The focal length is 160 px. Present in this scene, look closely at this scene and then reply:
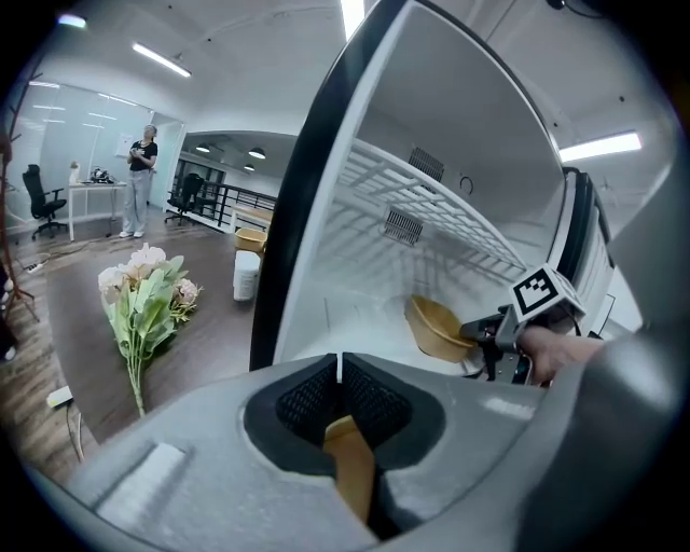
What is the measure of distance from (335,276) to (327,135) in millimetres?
275

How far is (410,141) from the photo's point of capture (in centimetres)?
26.3

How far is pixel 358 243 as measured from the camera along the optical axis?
1.064 feet

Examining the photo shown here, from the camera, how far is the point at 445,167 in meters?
0.290

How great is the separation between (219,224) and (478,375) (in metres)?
4.259

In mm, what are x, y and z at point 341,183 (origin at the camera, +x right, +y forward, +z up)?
(0, 273, 163)

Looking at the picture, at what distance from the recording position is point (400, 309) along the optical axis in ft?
1.230

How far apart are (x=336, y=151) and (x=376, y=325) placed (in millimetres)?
265

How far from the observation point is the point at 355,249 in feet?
1.075

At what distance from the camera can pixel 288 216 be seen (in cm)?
9.3

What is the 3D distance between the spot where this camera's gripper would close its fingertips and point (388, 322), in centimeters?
21.2

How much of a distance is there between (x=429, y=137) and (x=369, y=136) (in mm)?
133

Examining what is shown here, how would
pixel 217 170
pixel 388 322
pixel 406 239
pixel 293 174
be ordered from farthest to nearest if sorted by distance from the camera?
pixel 217 170, pixel 406 239, pixel 388 322, pixel 293 174

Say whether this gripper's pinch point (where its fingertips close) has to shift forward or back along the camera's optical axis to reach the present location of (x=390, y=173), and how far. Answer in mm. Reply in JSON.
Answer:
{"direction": "forward", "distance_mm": 26}

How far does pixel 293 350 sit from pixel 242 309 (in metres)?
0.169

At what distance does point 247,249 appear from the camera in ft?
1.758

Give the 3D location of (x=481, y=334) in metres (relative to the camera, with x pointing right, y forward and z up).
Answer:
(0.224, 0.203, -0.098)

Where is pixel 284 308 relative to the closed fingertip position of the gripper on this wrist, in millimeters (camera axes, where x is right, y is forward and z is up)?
(-50, 5, 27)

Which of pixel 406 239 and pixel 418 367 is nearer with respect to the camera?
pixel 418 367

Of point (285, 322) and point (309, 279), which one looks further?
point (309, 279)

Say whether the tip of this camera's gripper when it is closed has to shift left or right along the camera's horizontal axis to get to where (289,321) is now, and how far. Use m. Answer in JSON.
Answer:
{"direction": "left", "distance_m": 0.048}

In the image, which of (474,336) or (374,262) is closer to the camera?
(474,336)

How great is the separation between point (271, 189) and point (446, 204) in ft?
13.795

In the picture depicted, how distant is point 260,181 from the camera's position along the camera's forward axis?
11.050 ft

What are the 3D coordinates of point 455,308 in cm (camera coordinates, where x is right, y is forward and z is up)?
(27.3, 33.7, -8.5)

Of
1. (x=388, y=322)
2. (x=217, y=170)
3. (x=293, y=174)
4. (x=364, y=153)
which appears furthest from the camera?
(x=217, y=170)

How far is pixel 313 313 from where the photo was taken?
24.5 centimetres
